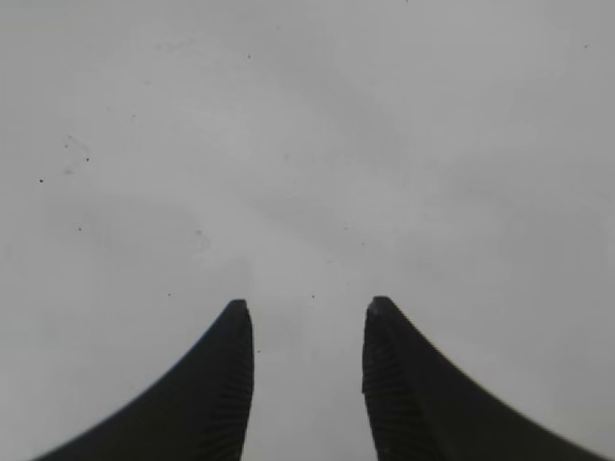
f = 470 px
Question: How far would I have to move to get from the spot at column 146, row 369 to the spot at column 297, row 91 in a straight line?
[A] 39 cm [B] 20 cm
Answer: [B] 20 cm

Question: Work out how far the spot at column 504, row 94 is from the spot at column 104, row 367.
[A] 30 cm [B] 48 cm
Answer: [A] 30 cm

Question: Compare the depth of the spot at column 104, row 367 and the spot at column 504, row 94. Which is farther?
[A] the spot at column 504, row 94 [B] the spot at column 104, row 367
Answer: [B] the spot at column 104, row 367

